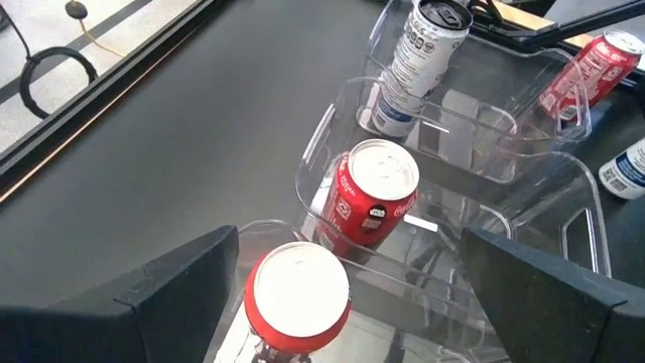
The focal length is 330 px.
<question>Estimate the red coca-cola can at (373,191)'s real width, not how big it looks in the image.</question>
<answer>Best guess: 59 millimeters.</answer>
<question>From end to end, how long is the red coca-cola can at (373,191)?</question>
<answer>Roughly 85 millimeters.</answer>
<question>Determine whether the silver can at (439,19) or the red coca-cola can at (373,191) is closer to the camera.</question>
<answer>It's the red coca-cola can.</answer>
